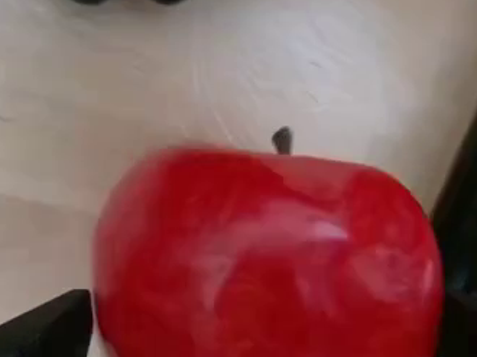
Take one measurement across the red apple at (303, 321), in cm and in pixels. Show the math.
Physical size: about 7.0 cm
Edges: (95, 300), (439, 335)
Size in the image = sqrt((439 - 95)^2 + (335 - 300)^2) = 346 px
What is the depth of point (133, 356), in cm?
8.9
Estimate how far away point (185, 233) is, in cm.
8.5
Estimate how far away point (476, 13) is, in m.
0.155
